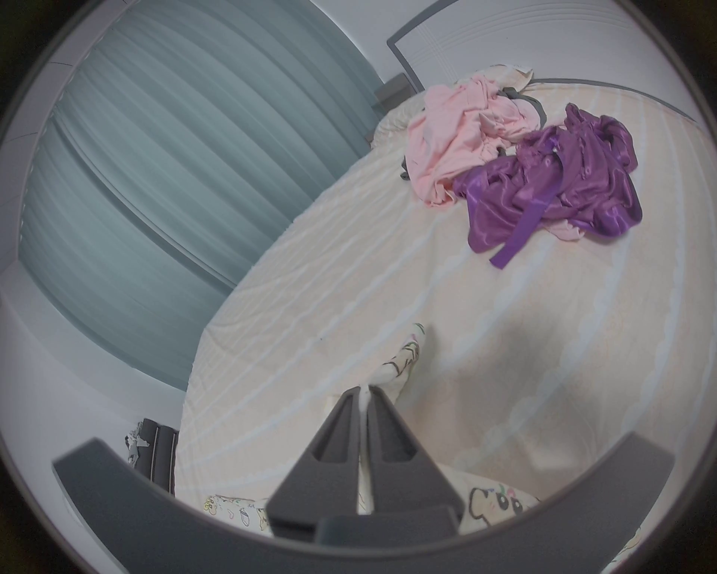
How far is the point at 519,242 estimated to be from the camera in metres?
0.162

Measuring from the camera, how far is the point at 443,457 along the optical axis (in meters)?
0.111

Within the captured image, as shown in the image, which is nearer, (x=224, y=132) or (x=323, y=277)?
(x=323, y=277)

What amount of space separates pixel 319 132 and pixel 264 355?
125.1 centimetres

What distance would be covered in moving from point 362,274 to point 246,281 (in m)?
0.788

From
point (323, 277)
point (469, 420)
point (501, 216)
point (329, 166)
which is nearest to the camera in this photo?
point (469, 420)

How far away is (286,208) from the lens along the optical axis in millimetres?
1136

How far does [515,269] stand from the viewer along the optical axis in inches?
6.32

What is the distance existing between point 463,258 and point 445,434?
0.183 metres

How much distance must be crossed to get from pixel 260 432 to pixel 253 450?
3.6 centimetres

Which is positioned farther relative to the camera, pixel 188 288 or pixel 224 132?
pixel 188 288

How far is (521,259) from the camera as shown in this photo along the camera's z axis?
0.527 ft

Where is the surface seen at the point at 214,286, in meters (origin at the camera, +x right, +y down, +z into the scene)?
(-1.022, -0.011, 1.186)

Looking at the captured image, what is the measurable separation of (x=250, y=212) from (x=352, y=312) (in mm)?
1148

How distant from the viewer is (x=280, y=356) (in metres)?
0.332

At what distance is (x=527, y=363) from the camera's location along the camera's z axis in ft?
0.382

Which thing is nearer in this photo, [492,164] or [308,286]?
[492,164]

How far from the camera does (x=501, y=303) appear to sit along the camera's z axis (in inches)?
6.14

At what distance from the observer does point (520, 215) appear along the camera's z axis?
0.158 m

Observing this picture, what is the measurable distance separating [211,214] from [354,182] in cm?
96.1

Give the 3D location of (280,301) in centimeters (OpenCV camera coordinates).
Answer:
(-19.5, 3.4, 46.4)

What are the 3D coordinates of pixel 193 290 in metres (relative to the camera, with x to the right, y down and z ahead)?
(-1.194, 0.018, 1.136)

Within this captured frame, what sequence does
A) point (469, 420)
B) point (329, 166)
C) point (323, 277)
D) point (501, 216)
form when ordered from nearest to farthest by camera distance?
point (469, 420), point (501, 216), point (323, 277), point (329, 166)
